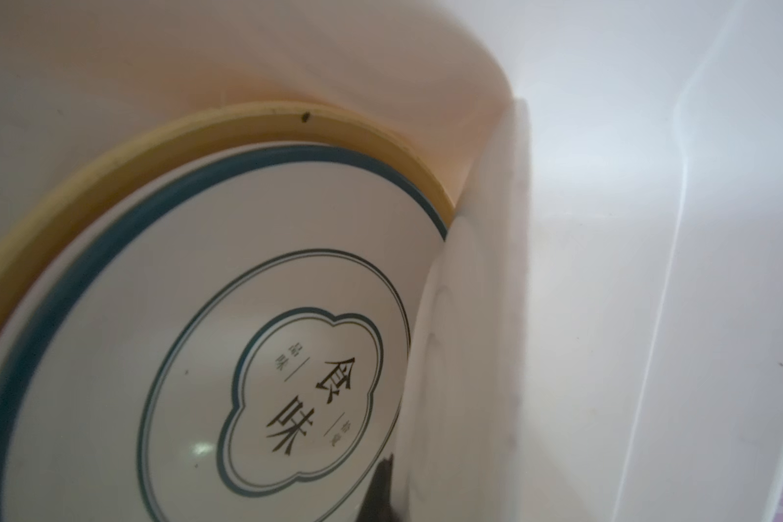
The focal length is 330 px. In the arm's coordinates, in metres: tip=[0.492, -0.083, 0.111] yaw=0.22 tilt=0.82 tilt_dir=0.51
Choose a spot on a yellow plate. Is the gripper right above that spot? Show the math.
Yellow plate: pixel (250, 127)
Spot straight below the gripper: (322, 410)
Gap right in the image ≈ -0.018 m
Gap up in the image ≈ 0.088 m
Image right, in the arm's axes = (cos(yaw), sin(yaw)) = (cos(0.22), sin(0.22)) = (0.976, 0.218)
Image up, in the arm's axes = (-sin(yaw), cos(yaw)) = (-0.218, 0.976)
Move = gap right × image right + gap up × image up = -0.018 × (0.976, 0.218) + 0.088 × (-0.218, 0.976) = (-0.037, 0.082) m
Goal = tip + move = (0.492, -0.083) + (-0.037, 0.082) = (0.455, -0.001) m
Distance to move = √((-0.037)² + 0.082²) = 0.090 m
Lined up (within 0.02 m)? 0.090 ≥ 0.02, so no
